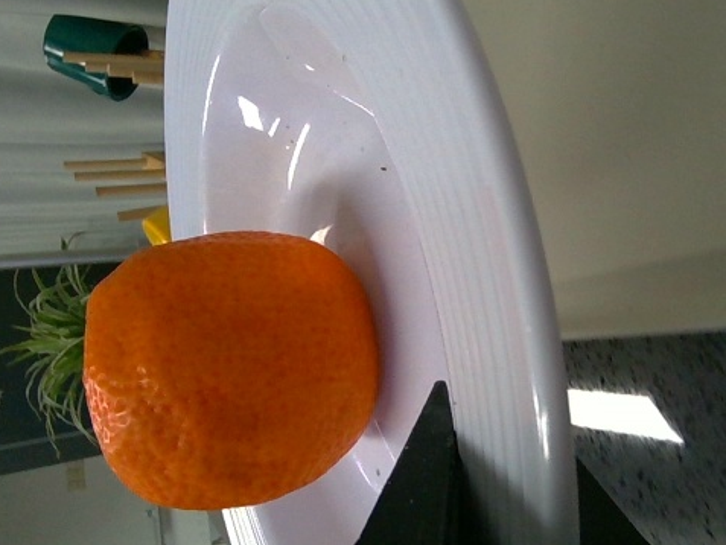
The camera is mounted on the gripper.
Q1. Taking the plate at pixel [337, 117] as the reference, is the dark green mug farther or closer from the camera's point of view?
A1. farther

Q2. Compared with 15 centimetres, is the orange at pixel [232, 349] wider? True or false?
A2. False.

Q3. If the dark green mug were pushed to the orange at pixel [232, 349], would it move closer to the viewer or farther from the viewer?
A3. closer

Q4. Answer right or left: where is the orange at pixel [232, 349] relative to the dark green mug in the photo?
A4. right

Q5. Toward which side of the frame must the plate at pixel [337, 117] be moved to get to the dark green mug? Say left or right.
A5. left

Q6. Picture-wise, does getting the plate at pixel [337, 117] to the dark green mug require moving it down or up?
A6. up

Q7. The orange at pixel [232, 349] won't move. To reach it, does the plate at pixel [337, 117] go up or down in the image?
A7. down

